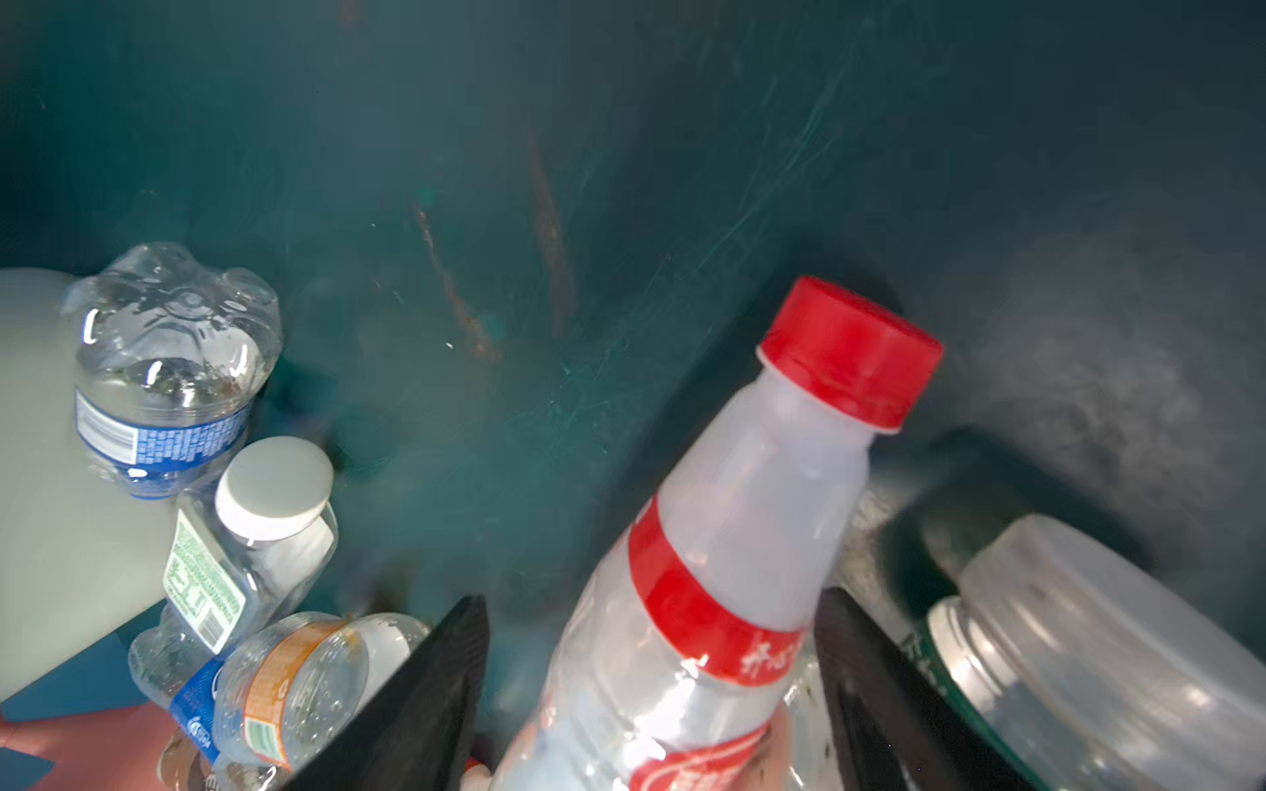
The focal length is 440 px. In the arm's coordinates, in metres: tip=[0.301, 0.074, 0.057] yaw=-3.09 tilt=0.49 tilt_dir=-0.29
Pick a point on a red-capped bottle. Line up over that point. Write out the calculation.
Red-capped bottle: pixel (719, 549)
Going straight down, the gripper lands at: (636, 610)
Offset right in the picture ~ 0.016 m
Offset up in the picture ~ 0.017 m
Picture right, in the arm's axes = (cos(yaw), sin(yaw)) = (cos(-3.09), sin(-3.09)) = (-0.999, -0.052)
Picture up, in the arm's axes = (-sin(yaw), cos(yaw)) = (0.052, -0.999)
Move = offset right * picture right + offset up * picture up = 0.016 * (-0.999, -0.052) + 0.017 * (0.052, -0.999) = (-0.015, -0.018) m
Goal = tip + move = (0.301, 0.074) + (-0.015, -0.018) = (0.286, 0.056) m
Length of the move = sqrt((-0.015)**2 + (-0.018)**2) = 0.023 m
Already lined up (within 0.02 m)? 0.023 >= 0.02, so no
